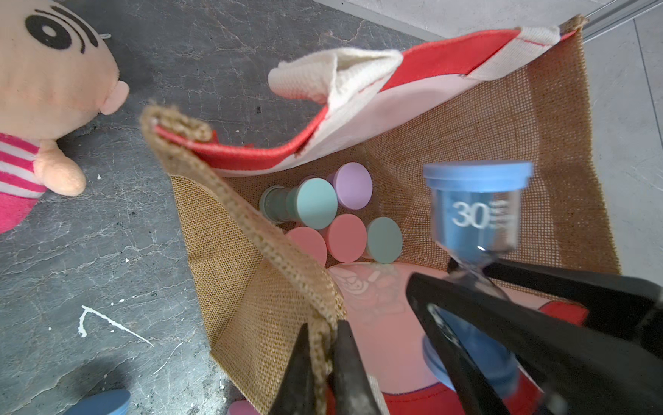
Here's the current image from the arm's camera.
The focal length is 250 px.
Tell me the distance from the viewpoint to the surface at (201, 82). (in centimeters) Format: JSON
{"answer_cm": 28.5}

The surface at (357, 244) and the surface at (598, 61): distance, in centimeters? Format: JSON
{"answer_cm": 64.6}

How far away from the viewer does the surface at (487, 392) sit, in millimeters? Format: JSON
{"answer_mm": 101}

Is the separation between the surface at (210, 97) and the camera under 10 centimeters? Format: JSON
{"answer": false}

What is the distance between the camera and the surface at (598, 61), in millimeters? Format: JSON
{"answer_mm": 503}

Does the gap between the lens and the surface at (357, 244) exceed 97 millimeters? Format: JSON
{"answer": true}

